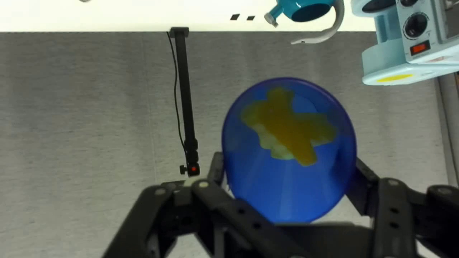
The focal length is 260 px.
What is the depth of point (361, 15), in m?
0.58
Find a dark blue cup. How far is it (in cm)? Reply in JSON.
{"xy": [283, 194], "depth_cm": 15.0}
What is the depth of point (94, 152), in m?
0.96
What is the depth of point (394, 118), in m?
1.26
